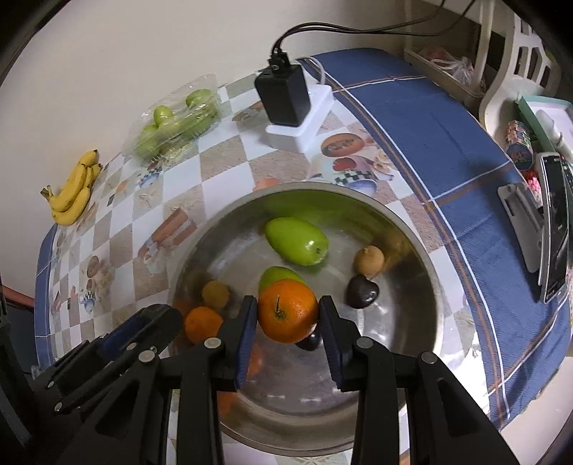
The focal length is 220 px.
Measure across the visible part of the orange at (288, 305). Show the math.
Real span ≈ 3.7 cm
Edges: (288, 278), (288, 343)
Span in the image = 343 − 278 = 65 px
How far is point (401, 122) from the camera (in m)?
0.228
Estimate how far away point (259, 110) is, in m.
0.290
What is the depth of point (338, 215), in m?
0.193
